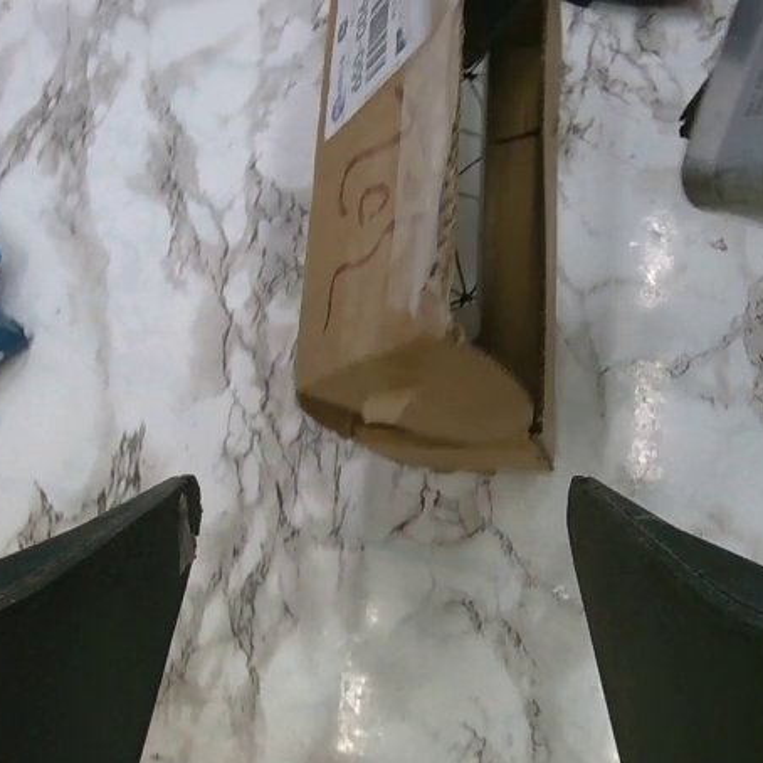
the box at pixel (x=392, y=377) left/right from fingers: right by 0.2 cm
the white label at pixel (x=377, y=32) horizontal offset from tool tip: left by 0.3 cm
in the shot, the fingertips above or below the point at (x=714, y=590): above
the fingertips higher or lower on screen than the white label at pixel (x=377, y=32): lower
